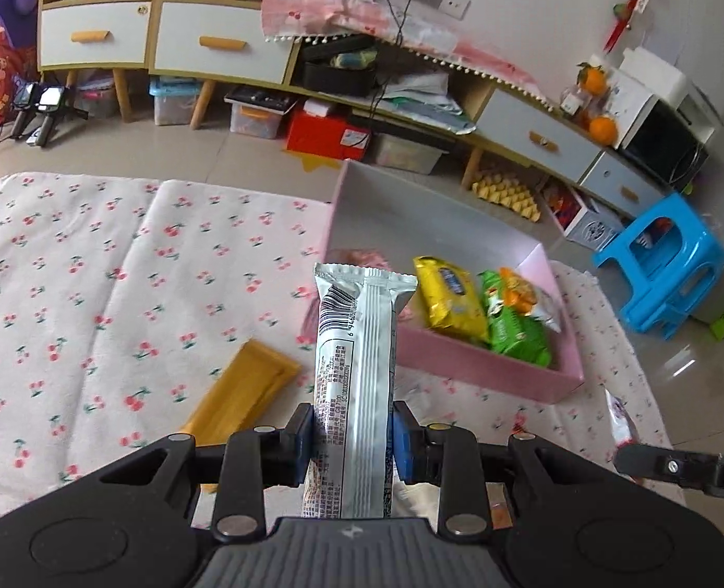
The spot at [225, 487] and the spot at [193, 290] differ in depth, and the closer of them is the spot at [225, 487].
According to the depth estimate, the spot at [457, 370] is 29.1 centimetres from the camera.
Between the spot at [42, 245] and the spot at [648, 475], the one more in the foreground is the spot at [648, 475].
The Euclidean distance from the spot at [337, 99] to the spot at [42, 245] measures 85.3 centimetres.
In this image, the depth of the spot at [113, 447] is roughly 17.9 centimetres.
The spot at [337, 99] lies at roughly 92.8 centimetres from the camera.
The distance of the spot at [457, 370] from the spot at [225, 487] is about 24.6 centimetres.
